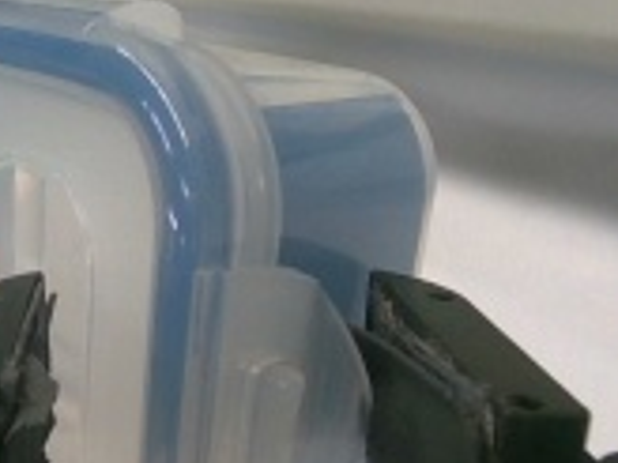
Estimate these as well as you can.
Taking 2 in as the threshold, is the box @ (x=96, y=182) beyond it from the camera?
yes
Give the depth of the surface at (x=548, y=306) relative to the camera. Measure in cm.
21.9 cm
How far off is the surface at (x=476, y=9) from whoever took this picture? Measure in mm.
291 mm
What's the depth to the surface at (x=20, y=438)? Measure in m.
0.064 m
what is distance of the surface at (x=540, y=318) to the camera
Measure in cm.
21.8 cm
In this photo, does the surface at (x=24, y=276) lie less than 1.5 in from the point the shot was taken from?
no
